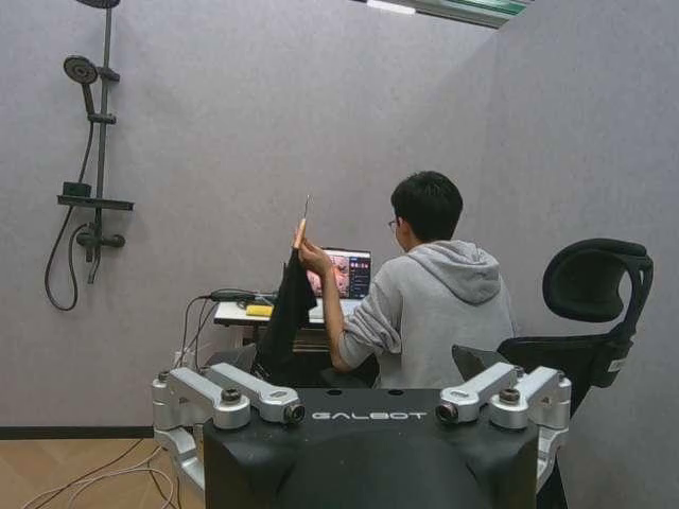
[INFO] distance camera to the surface at 25,33 (m): 1.74
[INFO] the surface at 530,147 depth from viewpoint (m): 1.80
[INFO] the surface at 102,376 distance to camera (m): 1.93
[INFO] spatial distance the surface at 357,140 to the surface at 361,225 (m): 0.42
[INFO] lens-to-surface at 357,140 distance (m): 2.03
[INFO] viewer distance to the surface at 91,461 (m): 1.78
[INFO] range to the surface at 361,225 (m): 2.08
[INFO] the surface at 387,145 depth from viewpoint (m): 2.06
